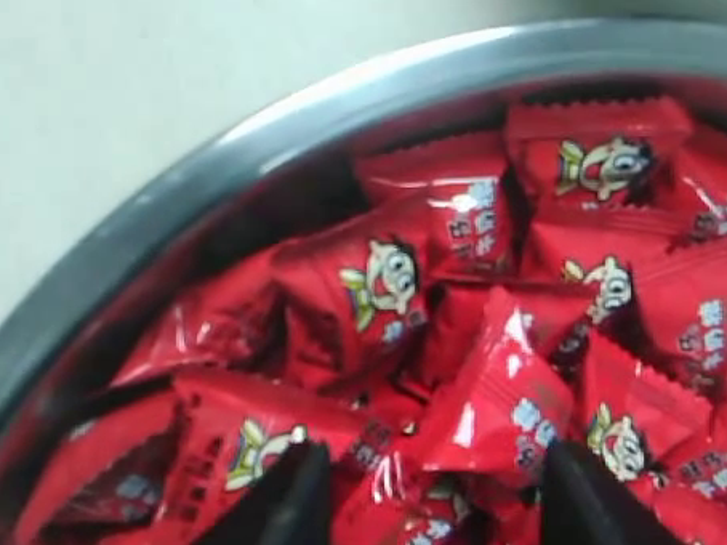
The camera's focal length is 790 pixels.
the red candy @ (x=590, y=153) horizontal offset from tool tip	Right by 1 in.
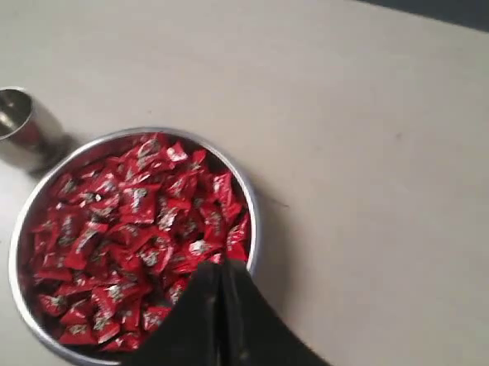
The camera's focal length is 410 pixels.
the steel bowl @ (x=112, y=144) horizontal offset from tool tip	Left by 4 in.
